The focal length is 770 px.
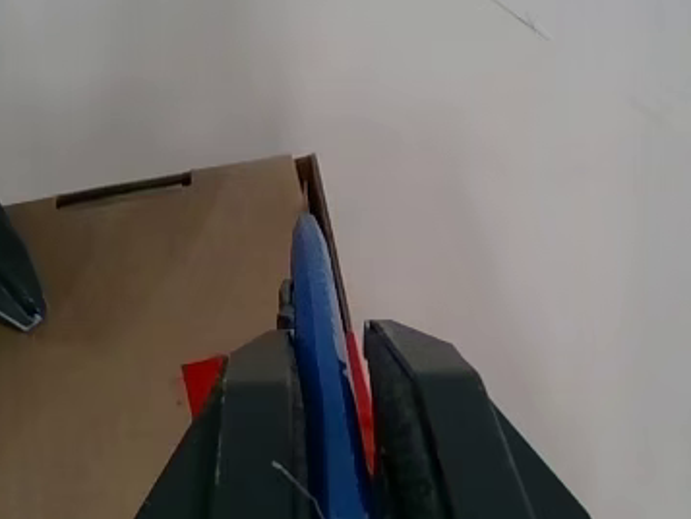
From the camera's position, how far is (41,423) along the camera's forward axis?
16.4cm

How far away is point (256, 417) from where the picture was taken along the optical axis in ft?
0.229

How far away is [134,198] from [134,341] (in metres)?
0.037

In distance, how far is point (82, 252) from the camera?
0.180m

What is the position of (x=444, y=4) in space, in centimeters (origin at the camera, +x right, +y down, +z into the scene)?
(3.8, -10.1, 30.6)

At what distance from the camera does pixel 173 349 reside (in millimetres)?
171

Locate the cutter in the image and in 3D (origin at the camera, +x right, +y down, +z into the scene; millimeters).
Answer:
[330,407], at (-2, 15, 77)

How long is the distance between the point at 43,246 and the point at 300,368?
0.121m

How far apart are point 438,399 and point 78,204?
0.460 ft

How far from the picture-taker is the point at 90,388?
6.59 inches

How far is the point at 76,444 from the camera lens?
16.3 cm

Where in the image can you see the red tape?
(198, 384)

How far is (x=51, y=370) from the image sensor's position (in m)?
0.169

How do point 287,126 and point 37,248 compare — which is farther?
point 287,126

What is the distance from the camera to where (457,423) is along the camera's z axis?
0.229 ft

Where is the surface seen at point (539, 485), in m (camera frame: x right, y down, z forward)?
(0.017, 0.020, 0.066)
